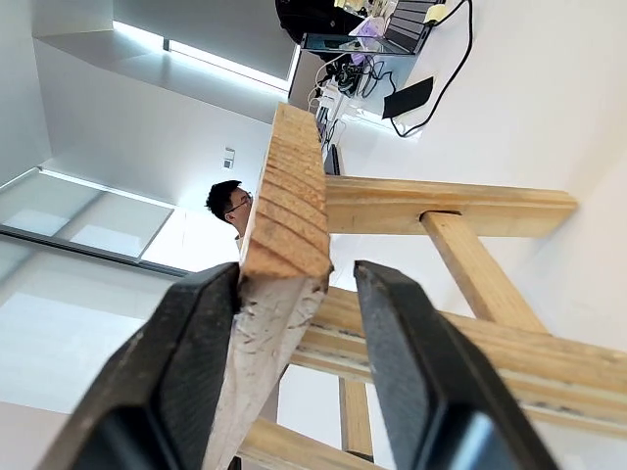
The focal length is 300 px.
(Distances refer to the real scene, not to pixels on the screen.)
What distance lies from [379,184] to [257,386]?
0.136m

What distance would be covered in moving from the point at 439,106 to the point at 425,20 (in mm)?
257

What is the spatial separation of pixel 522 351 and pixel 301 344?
0.084 metres

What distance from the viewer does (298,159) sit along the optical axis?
0.448ft

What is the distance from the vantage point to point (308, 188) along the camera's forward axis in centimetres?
11.9

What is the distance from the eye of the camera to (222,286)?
8.3 centimetres

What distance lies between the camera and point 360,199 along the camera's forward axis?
0.185 metres

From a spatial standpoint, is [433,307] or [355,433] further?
[355,433]

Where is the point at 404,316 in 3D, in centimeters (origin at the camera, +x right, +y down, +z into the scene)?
(2.1, 1.4, 6.6)

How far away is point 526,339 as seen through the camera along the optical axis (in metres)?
0.117

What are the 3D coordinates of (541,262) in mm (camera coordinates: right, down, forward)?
(187, 9, 239)

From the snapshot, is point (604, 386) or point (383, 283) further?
point (604, 386)

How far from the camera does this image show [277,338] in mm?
99

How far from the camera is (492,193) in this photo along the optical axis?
20.9 cm

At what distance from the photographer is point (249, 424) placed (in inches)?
5.14

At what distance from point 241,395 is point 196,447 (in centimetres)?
5.0

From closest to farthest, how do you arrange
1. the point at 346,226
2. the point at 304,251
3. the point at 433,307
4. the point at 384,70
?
1. the point at 433,307
2. the point at 304,251
3. the point at 346,226
4. the point at 384,70

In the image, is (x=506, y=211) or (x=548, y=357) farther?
(x=506, y=211)

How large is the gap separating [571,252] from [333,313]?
21.6 centimetres

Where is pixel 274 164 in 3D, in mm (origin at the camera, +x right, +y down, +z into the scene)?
(-15, -38, 129)

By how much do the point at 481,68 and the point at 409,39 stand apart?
0.336m

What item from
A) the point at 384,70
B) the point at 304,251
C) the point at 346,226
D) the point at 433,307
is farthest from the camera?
the point at 384,70

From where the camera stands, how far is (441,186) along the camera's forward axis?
201 millimetres
